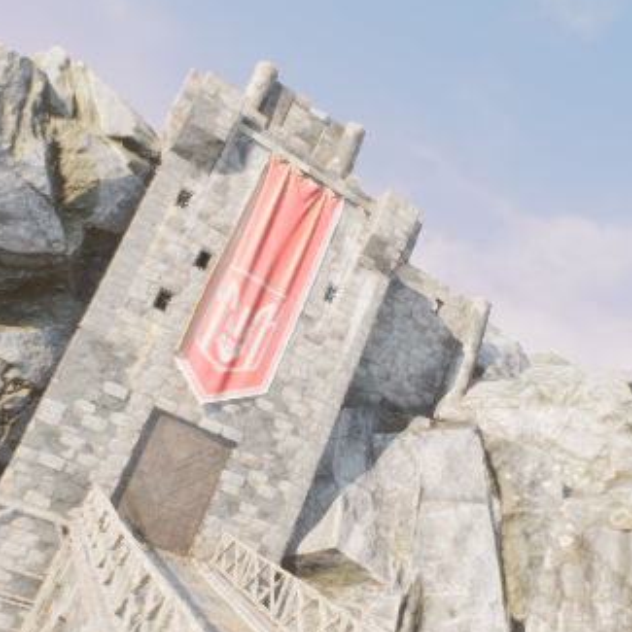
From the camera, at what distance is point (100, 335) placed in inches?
759

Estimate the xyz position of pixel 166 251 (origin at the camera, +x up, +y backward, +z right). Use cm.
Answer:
(200, -2048, -480)

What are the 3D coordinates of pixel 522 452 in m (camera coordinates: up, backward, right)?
(-5.79, -25.59, 8.71)

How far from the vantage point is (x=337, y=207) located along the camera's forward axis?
75.9 feet

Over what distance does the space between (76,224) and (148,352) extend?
5.11 meters

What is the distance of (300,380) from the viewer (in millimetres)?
21751

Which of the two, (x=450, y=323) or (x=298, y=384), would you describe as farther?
(x=450, y=323)

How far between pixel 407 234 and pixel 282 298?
560 centimetres

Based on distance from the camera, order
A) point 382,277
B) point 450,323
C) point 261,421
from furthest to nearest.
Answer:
point 450,323 → point 382,277 → point 261,421

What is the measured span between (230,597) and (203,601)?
1.77 m

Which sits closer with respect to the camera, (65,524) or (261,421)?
(65,524)

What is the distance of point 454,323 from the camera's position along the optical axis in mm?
28356

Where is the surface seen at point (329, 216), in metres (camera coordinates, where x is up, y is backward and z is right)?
(3.52, -22.94, 0.53)

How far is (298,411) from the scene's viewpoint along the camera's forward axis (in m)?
21.6

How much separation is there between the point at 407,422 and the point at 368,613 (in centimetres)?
807

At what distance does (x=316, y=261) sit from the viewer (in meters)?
22.5

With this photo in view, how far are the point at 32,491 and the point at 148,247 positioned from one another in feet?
26.7

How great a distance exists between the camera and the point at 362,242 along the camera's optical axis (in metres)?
23.3

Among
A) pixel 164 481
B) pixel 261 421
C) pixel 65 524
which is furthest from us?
pixel 261 421

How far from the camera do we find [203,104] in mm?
21114

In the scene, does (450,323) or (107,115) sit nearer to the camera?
(107,115)

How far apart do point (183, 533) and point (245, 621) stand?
6.65 meters

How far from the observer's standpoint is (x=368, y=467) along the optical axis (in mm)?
23909
